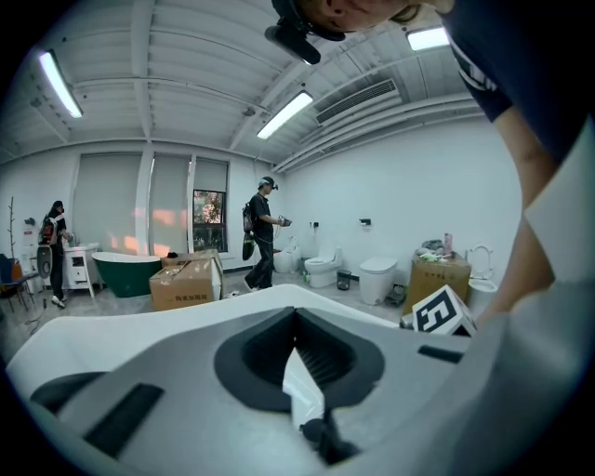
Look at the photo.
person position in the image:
265,228
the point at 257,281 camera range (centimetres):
192
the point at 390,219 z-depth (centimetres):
190
